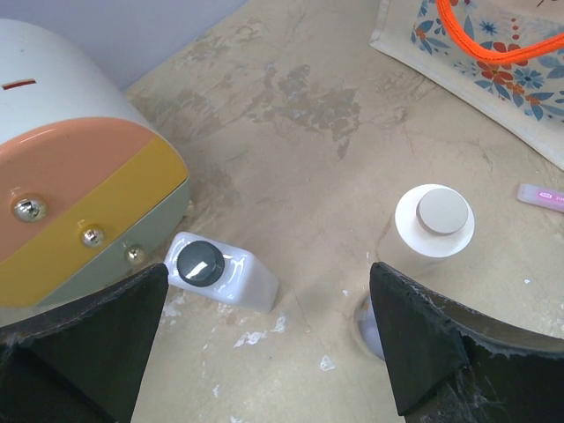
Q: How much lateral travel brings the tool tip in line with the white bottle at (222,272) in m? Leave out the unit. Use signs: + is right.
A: -0.043
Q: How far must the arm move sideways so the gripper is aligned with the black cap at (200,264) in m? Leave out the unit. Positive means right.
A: -0.057
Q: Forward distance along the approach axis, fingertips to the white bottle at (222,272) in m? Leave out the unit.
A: 0.070
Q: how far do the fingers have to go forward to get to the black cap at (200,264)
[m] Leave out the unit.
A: 0.068
